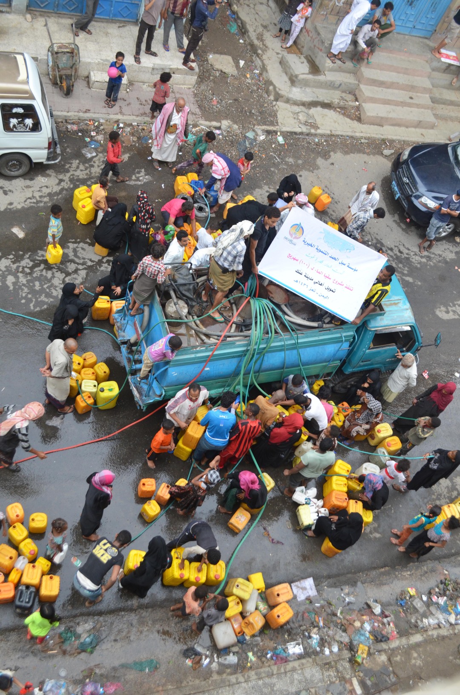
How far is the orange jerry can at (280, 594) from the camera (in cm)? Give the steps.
Edges: (266, 599), (291, 589)
True span ~ 33.2 cm
Span in the image = sqrt((291 - 266)**2 + (599 - 589)**2) = 27 px
Focal length ~ 540 px
Distance from the camera = focal length * true span / span in the image = 540 * 33.2 / 27 = 664.0 cm
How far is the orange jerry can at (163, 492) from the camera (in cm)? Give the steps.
Edges: (168, 484), (158, 503)
True span ~ 27.9 cm
Span in the image = sqrt((168 - 158)**2 + (503 - 484)**2) = 21 px
Distance from the camera = focal length * true span / span in the image = 540 * 27.9 / 21 = 717.4 cm
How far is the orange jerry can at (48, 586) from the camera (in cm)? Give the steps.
Edges: (49, 574), (49, 602)
True span ~ 29.8 cm
Span in the image = 602 - 574 = 28 px
Distance from the camera = focal length * true span / span in the image = 540 * 29.8 / 28 = 574.7 cm
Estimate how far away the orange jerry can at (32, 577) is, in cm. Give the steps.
Edges: (34, 563), (29, 585)
True span ~ 25.0 cm
Span in the image = sqrt((34 - 29)**2 + (585 - 563)**2) = 23 px
Distance from the camera = focal length * true span / span in the image = 540 * 25.0 / 23 = 587.0 cm
